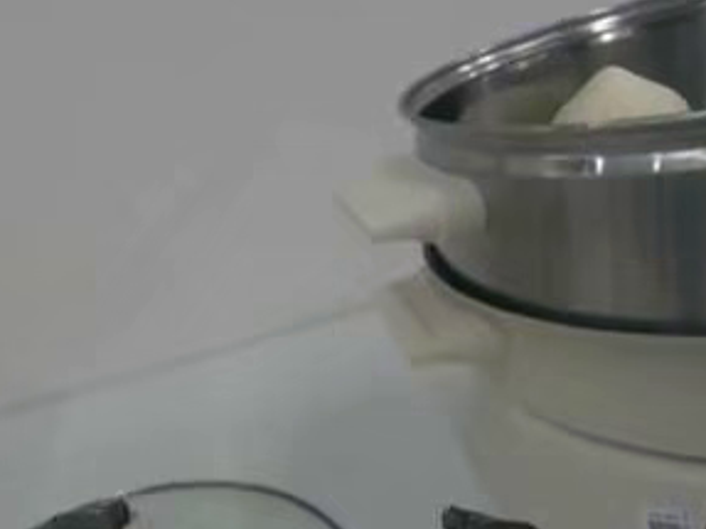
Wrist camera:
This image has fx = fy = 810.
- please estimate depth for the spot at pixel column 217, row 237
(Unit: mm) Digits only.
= 671
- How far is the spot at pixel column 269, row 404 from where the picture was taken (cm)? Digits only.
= 59.7
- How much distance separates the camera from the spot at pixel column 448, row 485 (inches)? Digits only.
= 18.7
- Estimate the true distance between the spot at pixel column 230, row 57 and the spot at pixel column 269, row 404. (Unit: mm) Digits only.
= 267
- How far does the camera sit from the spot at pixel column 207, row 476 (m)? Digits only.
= 0.529
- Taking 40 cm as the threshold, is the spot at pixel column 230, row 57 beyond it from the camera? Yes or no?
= yes
